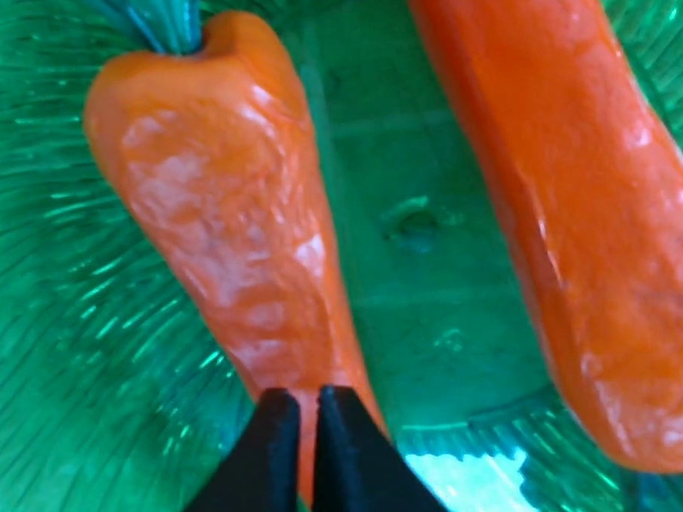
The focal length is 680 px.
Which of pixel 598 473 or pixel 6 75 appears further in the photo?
pixel 598 473

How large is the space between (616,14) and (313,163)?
6.4cm

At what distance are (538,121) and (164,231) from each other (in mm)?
62

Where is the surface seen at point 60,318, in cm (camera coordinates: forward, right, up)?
(15.6, -6.6, -1.5)

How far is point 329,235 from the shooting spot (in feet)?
0.398

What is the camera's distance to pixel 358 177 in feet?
0.473

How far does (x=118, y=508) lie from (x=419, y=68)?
0.125 metres

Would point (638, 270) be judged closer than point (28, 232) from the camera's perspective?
Yes

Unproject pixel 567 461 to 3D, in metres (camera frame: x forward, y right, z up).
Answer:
(0.164, 0.053, -0.048)

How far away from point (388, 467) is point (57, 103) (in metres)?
0.102

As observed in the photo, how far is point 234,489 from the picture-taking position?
0.081 metres

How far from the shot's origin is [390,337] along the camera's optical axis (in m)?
0.157

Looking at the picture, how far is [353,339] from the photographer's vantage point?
0.132m

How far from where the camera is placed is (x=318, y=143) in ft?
0.465

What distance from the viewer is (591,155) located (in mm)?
110

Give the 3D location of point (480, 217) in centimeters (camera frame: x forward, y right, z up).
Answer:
(14.6, 2.9, 0.8)

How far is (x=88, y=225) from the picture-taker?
0.494 feet

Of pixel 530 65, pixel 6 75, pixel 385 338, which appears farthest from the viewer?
pixel 385 338

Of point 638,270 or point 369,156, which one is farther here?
point 369,156

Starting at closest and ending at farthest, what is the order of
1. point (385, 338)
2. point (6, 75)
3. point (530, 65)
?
point (530, 65)
point (6, 75)
point (385, 338)

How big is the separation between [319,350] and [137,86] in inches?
2.16

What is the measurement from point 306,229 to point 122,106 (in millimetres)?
35

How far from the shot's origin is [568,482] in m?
0.165
